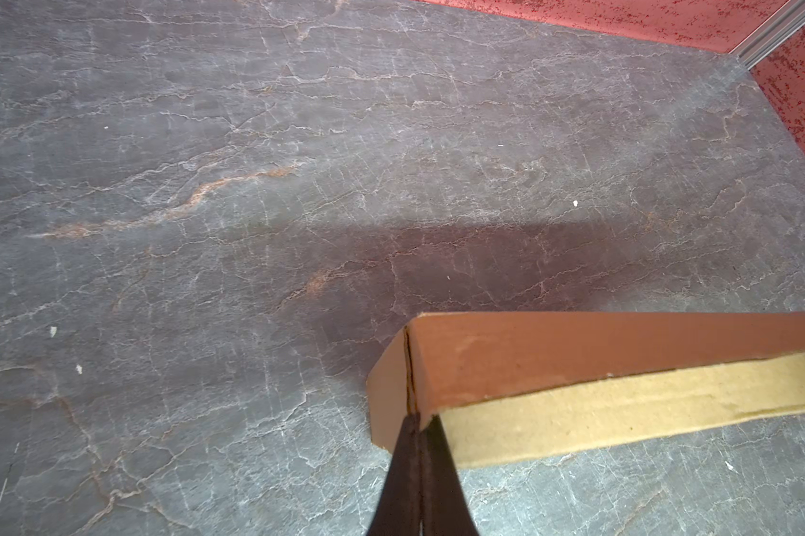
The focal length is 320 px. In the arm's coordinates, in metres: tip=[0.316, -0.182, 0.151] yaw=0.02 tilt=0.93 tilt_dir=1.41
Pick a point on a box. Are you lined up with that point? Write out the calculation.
Box: pixel (611, 345)
Going straight down, the gripper lands at: (368, 421)
Offset right in the image ≈ 0.072 m
Offset up in the image ≈ 0.026 m
Image right, in the arm's axes = (cos(yaw), sin(yaw)) = (cos(0.02), sin(0.02)) = (1.000, 0.020)
Image up, in the arm's axes = (-sin(yaw), cos(yaw)) = (-0.020, 1.000)
Move = offset right × image right + offset up × image up = 0.072 × (1.000, 0.020) + 0.026 × (-0.020, 1.000) = (0.071, 0.027) m
Goal = tip + move = (0.316, -0.182) + (0.071, 0.027) = (0.387, -0.155) m
Distance to move = √(0.071² + 0.027²) = 0.076 m
Lined up (within 0.02 m)? 0.076 ≥ 0.02, so no
